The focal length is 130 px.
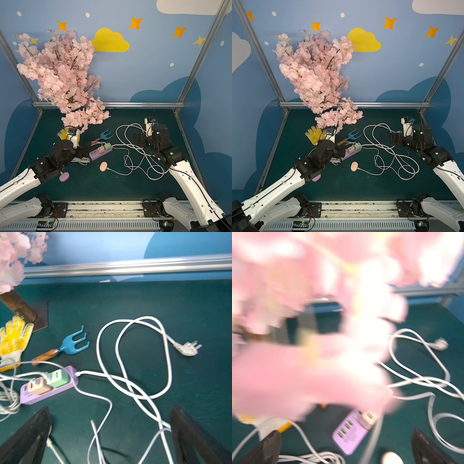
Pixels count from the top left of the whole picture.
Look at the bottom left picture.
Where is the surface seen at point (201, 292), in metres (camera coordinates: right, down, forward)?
(0.284, -0.175, 0.450)

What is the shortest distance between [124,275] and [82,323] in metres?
0.24

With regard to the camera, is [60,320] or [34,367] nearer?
[34,367]

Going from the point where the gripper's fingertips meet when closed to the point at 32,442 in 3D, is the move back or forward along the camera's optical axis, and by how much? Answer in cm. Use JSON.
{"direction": "back", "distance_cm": 2.1}

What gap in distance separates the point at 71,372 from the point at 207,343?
15.26 inches

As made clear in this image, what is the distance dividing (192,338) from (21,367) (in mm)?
553

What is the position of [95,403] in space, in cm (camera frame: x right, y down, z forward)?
(-5.6, 13.6, 35.2)

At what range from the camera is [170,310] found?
0.44m

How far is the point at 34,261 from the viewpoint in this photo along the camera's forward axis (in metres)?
0.29

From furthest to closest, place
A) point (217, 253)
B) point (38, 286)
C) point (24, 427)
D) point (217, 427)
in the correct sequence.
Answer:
point (38, 286)
point (217, 253)
point (217, 427)
point (24, 427)

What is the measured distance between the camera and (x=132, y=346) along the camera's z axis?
404 millimetres

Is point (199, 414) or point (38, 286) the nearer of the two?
point (199, 414)

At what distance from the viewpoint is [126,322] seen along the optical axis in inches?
17.48

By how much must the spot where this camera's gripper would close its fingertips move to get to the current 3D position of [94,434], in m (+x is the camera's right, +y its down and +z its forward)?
(-0.047, 0.149, 0.225)

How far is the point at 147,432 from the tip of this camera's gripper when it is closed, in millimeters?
261

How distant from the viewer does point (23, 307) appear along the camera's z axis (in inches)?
17.84

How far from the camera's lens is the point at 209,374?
1.122ft

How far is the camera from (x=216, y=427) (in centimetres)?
29.9

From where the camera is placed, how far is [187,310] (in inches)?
16.87

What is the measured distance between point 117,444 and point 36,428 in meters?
0.28

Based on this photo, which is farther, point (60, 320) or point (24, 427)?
point (60, 320)

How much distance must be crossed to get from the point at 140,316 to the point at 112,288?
184mm

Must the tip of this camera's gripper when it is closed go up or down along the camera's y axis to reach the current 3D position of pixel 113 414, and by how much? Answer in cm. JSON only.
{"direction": "down", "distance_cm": 10.8}

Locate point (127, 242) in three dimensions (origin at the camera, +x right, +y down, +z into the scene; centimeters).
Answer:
(3.7, -32.9, 42.1)

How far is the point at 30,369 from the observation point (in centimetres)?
42.6

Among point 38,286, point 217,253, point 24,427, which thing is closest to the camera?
point 24,427

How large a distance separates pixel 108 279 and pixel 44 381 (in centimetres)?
43.8
